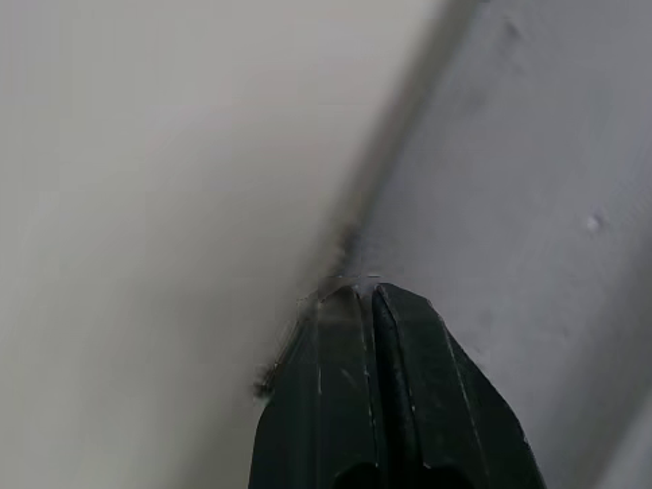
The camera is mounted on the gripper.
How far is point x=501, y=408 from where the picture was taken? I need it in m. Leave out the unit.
0.066
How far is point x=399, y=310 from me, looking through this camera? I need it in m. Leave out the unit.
0.083
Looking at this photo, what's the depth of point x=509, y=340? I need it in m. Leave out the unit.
0.094
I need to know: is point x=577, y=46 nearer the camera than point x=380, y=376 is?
No.
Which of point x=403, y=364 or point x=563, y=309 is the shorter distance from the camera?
point x=403, y=364
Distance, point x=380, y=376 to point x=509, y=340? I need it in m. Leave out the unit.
0.032
